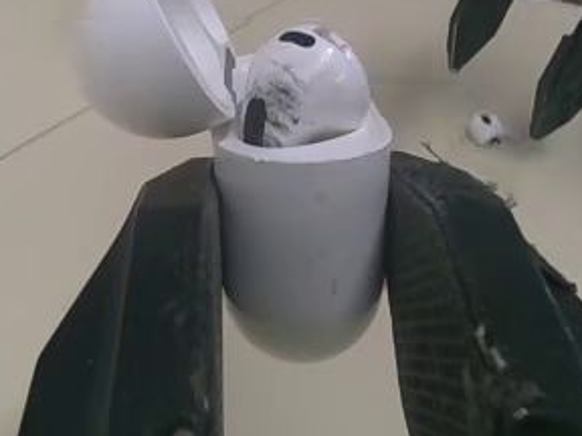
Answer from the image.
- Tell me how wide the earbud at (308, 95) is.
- Edge to edge, the earbud at (308, 95) spans 13 mm.
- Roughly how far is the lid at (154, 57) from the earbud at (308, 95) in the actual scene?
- The segment joining the lid at (154, 57) and the earbud at (308, 95) has a length of 17 mm.
